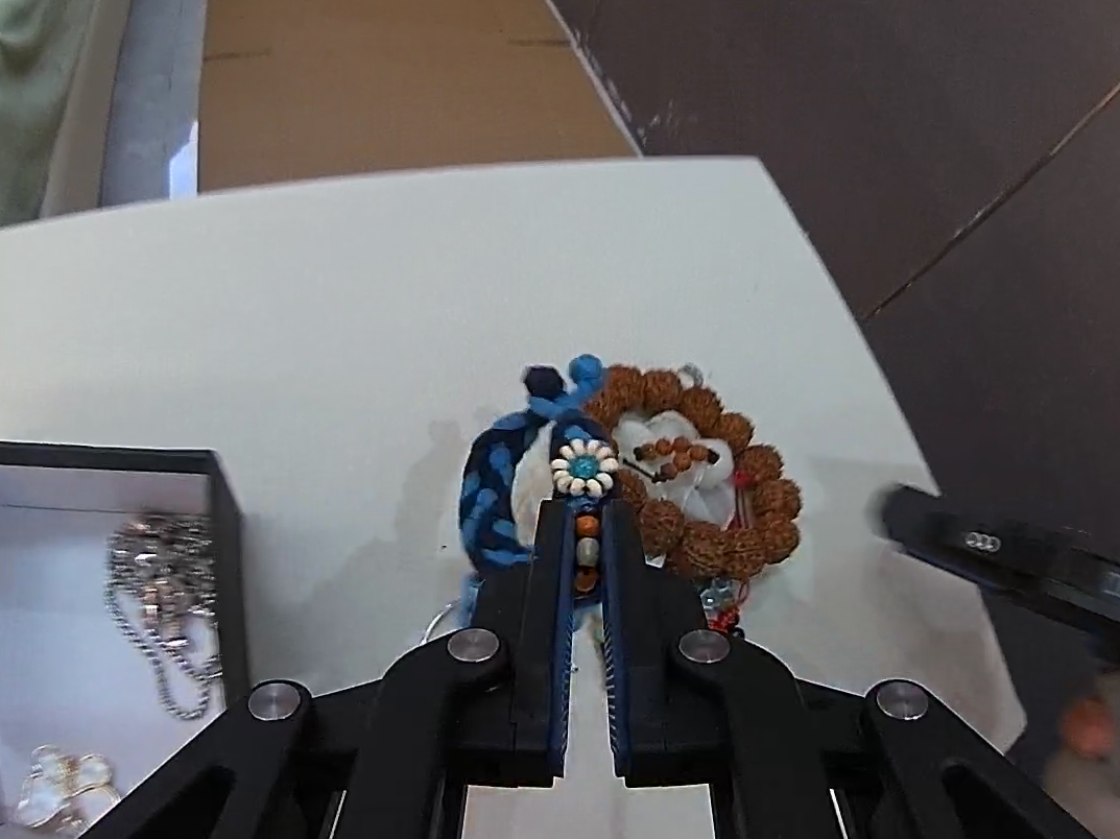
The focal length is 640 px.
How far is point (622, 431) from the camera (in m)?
0.238
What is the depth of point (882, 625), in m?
0.244
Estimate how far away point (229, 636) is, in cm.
13.4
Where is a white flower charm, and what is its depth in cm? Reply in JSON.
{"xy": [586, 463], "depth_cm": 14.0}
